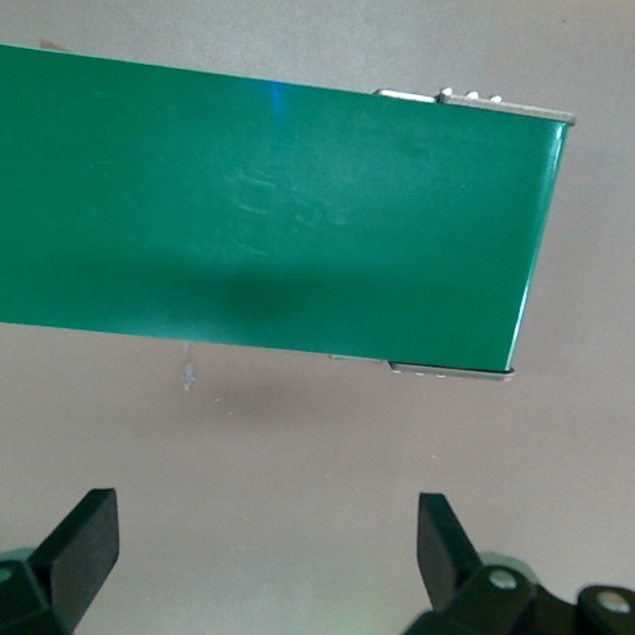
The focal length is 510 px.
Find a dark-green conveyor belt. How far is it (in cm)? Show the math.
Location: (212, 199)
Opposite edges: (194, 340), (226, 76)
Span in pixels = √((226 − 194)² + (340 − 76)²) = 266 px
Physical span ≈ 14.6 cm
Depth = focal length × physical span ÷ span in pixels = 510 × 14.6 ÷ 266 = 28.0 cm
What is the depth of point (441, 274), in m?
0.300
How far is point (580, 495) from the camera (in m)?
0.434
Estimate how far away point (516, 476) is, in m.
0.425
